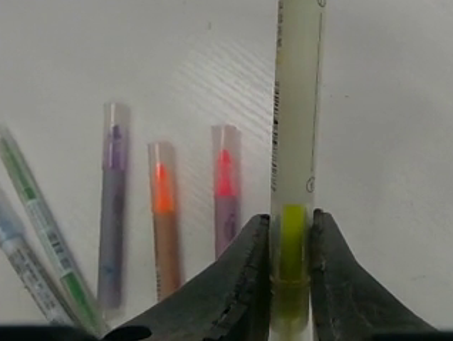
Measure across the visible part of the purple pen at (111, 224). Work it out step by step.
Real size ~ 11.4 cm
Opposite edges: (108, 309), (117, 103)
Size in pixels = sqrt((117 - 108)**2 + (309 - 103)**2) = 206 px
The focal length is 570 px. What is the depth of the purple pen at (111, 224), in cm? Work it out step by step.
Distance = focal length * real size / size in pixels = 570 * 11.4 / 206 = 31.5 cm
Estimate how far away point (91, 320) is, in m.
0.302
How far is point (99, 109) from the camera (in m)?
0.324
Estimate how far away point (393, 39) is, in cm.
30.3
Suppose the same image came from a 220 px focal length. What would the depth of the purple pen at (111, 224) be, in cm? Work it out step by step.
Distance = focal length * real size / size in pixels = 220 * 11.4 / 206 = 12.2 cm
